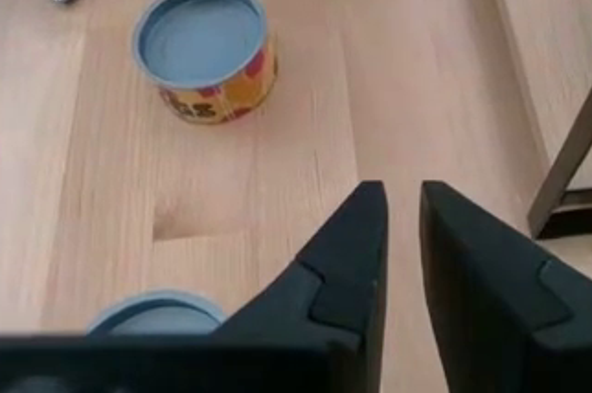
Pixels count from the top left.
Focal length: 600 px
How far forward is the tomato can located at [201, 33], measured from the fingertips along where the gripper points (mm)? 191mm.
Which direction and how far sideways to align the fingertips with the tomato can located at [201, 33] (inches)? Left: 3in.
